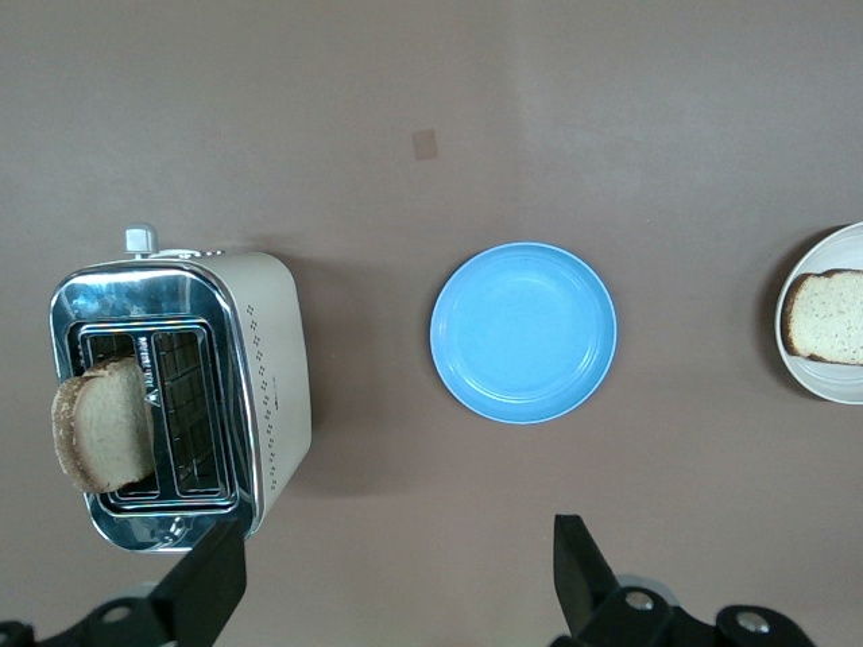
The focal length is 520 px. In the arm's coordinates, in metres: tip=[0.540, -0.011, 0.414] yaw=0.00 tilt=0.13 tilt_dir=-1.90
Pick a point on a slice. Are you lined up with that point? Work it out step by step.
Slice: at (100, 411)
Spot straight below the gripper: (441, 308)
Offset right in the image ≈ -0.254 m
Offset up in the image ≈ -0.043 m
Image right, in the arm's axes = (cos(yaw), sin(yaw)) = (cos(0.00), sin(0.00)) = (1.000, 0.000)
Image up, in the arm's axes = (-sin(yaw), cos(yaw)) = (0.000, 1.000)
Move = offset right × image right + offset up × image up = -0.254 × (1.000, 0.000) + (-0.043) × (0.000, 1.000) = (-0.254, -0.043) m
Goal = tip + move = (0.540, -0.011) + (-0.254, -0.043) = (0.286, -0.054) m
Distance to move = √((-0.254)² + (-0.043)²) = 0.258 m
Lined up (within 0.02 m)? 0.258 ≥ 0.02, so no
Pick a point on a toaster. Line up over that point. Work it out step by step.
Toaster: at (208, 322)
Spot straight below the gripper: (441, 308)
Offset right in the image ≈ -0.175 m
Offset up in the image ≈ 0.020 m (measured in the arm's xy plane; from this camera angle, the point appears below the landing spot)
Image right, in the arm's axes = (cos(yaw), sin(yaw)) = (cos(0.00), sin(0.00)) = (1.000, 0.000)
Image up, in the arm's axes = (-sin(yaw), cos(yaw)) = (0.000, 1.000)
Move = offset right × image right + offset up × image up = -0.175 × (1.000, 0.000) + 0.020 × (0.000, 1.000) = (-0.175, 0.020) m
Goal = tip + move = (0.540, -0.011) + (-0.175, 0.020) = (0.365, 0.009) m
Distance to move = √((-0.175)² + 0.020²) = 0.176 m
Lined up before the move (within 0.02 m)? 0.176 ≥ 0.02, so no
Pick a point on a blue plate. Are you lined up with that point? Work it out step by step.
Blue plate: at (522, 317)
Spot straight below the gripper: (441, 308)
Offset right in the image ≈ 0.087 m
Offset up in the image ≈ -0.013 m
Image right, in the arm's axes = (cos(yaw), sin(yaw)) = (cos(0.00), sin(0.00)) = (1.000, 0.000)
Image up, in the arm's axes = (-sin(yaw), cos(yaw)) = (0.000, 1.000)
Move = offset right × image right + offset up × image up = 0.087 × (1.000, 0.000) + (-0.013) × (0.000, 1.000) = (0.087, -0.013) m
Goal = tip + move = (0.540, -0.011) + (0.087, -0.013) = (0.627, -0.024) m
Distance to move = √(0.087² + (-0.013)²) = 0.088 m
Lined up (within 0.02 m)? 0.088 ≥ 0.02, so no
